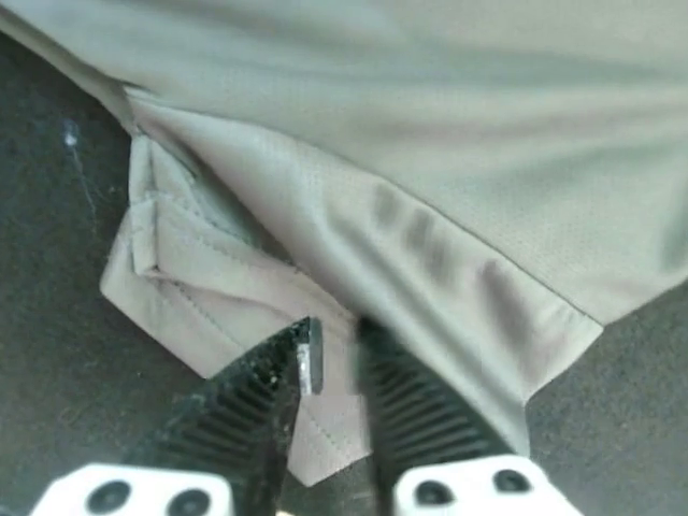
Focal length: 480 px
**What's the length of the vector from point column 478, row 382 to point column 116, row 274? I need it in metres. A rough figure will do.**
Approximately 0.12 metres.

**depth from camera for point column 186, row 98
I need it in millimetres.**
134 millimetres, roughly.

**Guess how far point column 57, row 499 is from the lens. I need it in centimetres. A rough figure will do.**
8 centimetres, roughly.

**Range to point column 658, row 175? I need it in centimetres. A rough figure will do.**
About 14 centimetres from the camera.

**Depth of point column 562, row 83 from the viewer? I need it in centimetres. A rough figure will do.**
It's about 13 centimetres away.

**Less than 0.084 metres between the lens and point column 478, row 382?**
No

